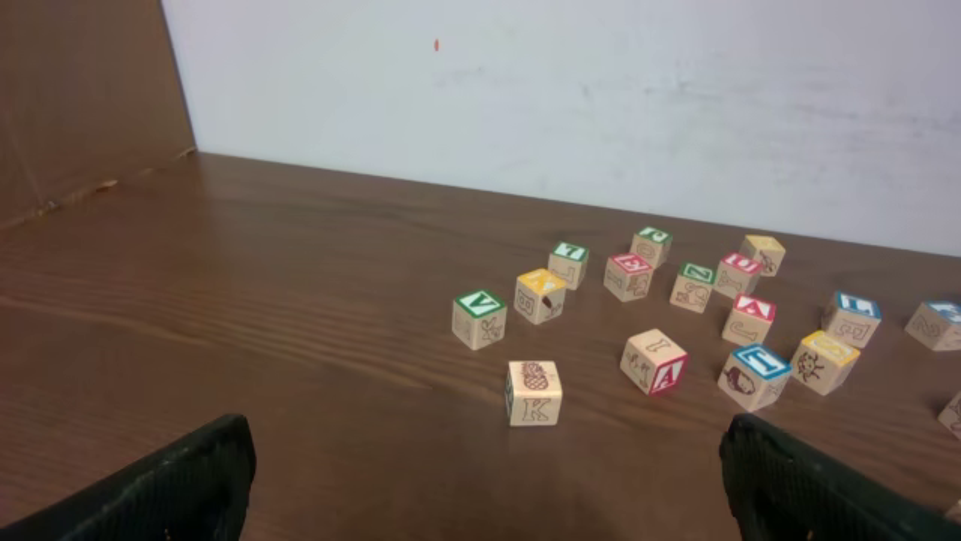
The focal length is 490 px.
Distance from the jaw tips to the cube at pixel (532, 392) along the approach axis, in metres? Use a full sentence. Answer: Only counting the approach direction, the cube at pixel (532, 392) is forward of the fingertip plane by 0.161 metres.
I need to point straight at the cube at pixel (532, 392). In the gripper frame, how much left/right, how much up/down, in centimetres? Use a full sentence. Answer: The in-plane displacement from the gripper axis to the cube at pixel (532, 392) amounts to 3.0 centimetres right and 12.3 centimetres down.
